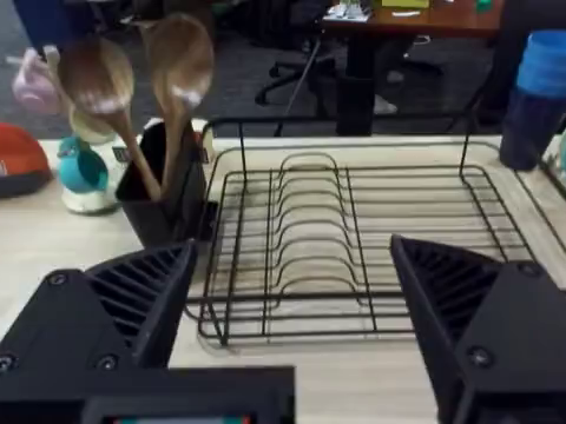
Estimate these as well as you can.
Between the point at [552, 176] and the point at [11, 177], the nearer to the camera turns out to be the point at [552, 176].
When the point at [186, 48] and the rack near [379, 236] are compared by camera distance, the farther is the rack near [379, 236].
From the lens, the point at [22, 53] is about 380.6 centimetres away.
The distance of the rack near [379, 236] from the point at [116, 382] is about 46.3 centimetres.
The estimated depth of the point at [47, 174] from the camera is 65.8 centimetres.
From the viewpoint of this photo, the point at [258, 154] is 69.1 centimetres away.
